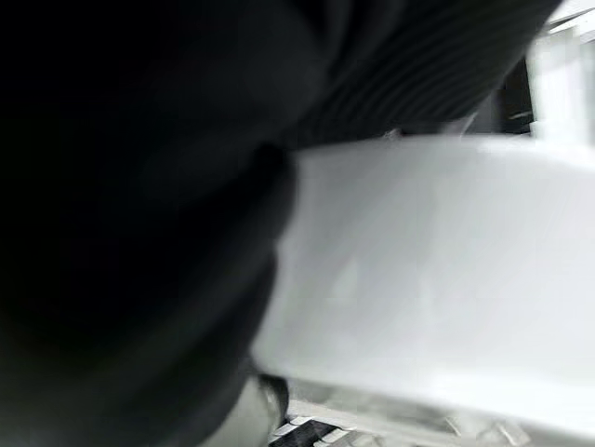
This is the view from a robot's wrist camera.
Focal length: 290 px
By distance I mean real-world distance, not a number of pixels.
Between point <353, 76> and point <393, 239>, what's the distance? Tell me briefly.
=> Close to 6.3 cm.
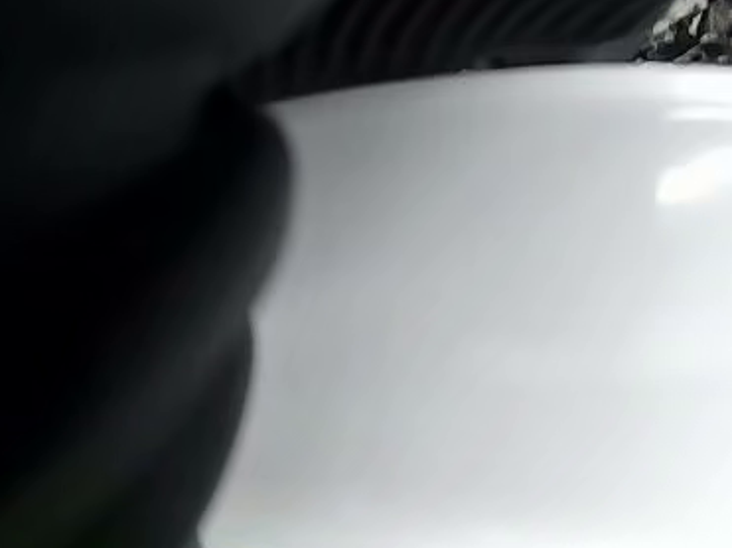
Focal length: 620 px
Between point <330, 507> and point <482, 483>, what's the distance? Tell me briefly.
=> Close to 2.7 cm.
